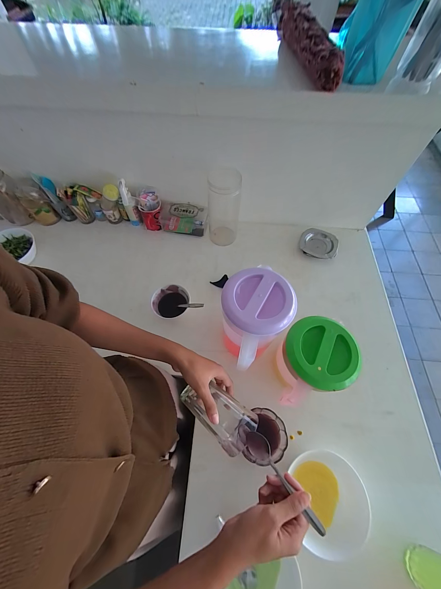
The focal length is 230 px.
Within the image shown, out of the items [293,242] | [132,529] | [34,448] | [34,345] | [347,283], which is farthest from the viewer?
[293,242]

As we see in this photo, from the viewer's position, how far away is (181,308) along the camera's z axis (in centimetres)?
57.9

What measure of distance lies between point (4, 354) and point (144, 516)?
35.4 centimetres

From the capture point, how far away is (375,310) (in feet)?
2.035

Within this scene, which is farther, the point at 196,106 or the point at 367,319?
the point at 367,319

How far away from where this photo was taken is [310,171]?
2.198ft

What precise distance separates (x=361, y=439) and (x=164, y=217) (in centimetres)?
77.4

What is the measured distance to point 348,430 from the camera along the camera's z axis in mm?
496

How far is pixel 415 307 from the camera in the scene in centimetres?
155.7

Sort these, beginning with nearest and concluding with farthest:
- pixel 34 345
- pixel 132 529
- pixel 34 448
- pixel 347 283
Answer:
pixel 34 448
pixel 34 345
pixel 132 529
pixel 347 283

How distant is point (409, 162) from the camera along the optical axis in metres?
0.585

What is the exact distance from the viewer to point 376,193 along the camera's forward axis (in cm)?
67.9

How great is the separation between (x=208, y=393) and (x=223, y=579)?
19.4 centimetres

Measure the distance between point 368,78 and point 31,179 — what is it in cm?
92.7

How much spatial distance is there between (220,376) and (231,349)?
0.159 m

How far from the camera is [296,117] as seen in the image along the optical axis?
0.520m

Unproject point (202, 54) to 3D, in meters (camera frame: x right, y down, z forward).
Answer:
(-0.045, -0.612, 0.579)

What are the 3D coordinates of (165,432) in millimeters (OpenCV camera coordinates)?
(-94, 234, 385)

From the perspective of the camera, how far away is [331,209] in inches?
29.93

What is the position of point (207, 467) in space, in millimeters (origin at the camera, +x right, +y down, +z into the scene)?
(-26, 351, 459)

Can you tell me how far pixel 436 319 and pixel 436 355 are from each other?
26.8 cm

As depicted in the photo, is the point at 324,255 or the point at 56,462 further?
the point at 324,255

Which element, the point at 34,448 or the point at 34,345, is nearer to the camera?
the point at 34,448
